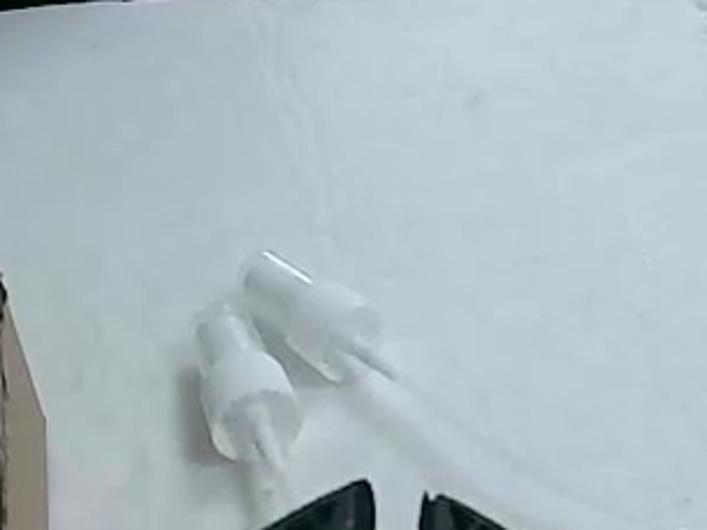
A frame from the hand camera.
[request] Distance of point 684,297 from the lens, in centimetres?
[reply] approx. 33.3 cm
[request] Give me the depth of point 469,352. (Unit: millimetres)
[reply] approx. 319 mm
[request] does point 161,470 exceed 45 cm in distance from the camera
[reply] no
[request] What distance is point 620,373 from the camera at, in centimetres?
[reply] approx. 30.9 cm
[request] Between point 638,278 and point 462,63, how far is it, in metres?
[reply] approx. 0.142 m
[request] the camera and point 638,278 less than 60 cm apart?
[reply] yes
